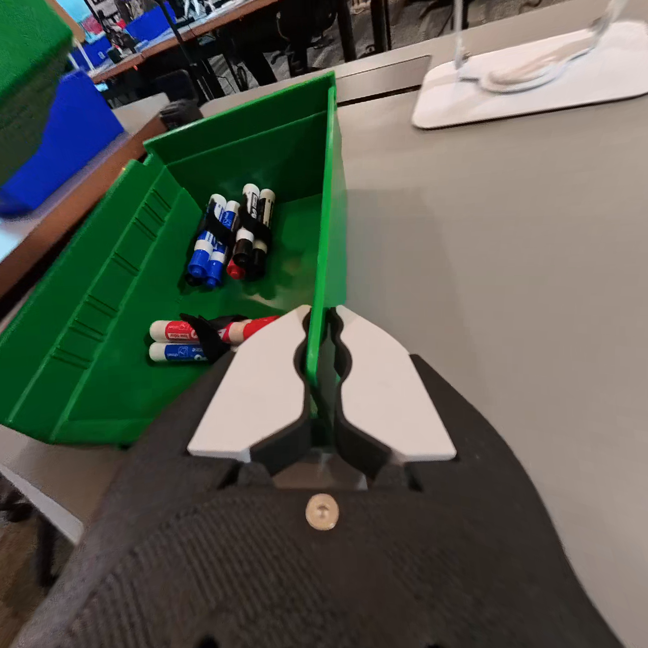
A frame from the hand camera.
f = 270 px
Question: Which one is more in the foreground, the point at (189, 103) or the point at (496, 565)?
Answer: The point at (496, 565) sits closer.

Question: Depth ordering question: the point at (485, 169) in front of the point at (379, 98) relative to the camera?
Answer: Yes

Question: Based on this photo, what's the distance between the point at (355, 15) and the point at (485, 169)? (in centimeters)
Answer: roughly 448.9 cm

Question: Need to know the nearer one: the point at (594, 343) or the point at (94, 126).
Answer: The point at (594, 343) is closer.

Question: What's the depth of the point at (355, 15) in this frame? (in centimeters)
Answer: Close to 315.3 cm.

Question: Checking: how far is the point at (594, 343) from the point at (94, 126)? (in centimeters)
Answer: That's roughly 83.5 cm.

